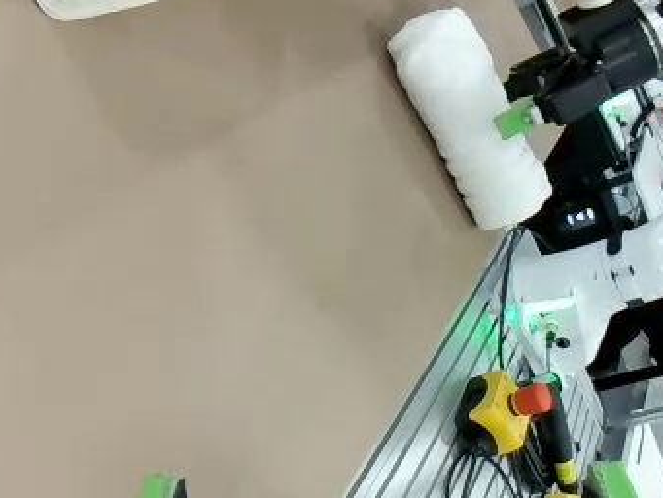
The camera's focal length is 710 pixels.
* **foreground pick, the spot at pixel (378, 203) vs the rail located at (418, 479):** The spot at pixel (378, 203)
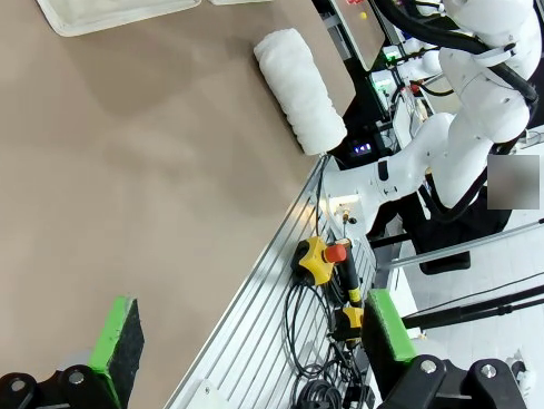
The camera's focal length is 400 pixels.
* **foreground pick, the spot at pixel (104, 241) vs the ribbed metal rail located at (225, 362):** The spot at pixel (104, 241)
